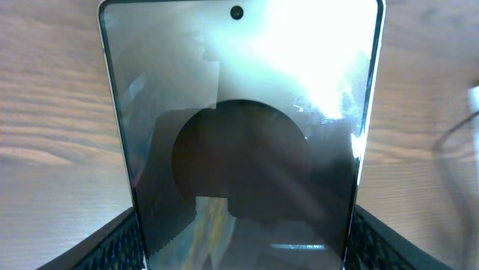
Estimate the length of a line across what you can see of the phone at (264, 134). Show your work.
Physical size ~ 7.7 cm
Edge pixels: (120, 134), (366, 134)
Size in pixels = 366 - 120 = 246 px
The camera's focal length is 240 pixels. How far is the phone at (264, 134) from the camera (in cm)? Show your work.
Distance = focal length * physical size / size in pixels = 240 * 7.7 / 246 = 7.5 cm
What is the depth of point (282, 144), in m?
0.077
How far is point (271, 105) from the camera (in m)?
0.073
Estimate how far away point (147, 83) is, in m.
0.072
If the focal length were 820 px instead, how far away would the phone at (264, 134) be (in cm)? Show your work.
Distance = focal length * physical size / size in pixels = 820 * 7.7 / 246 = 25.7 cm
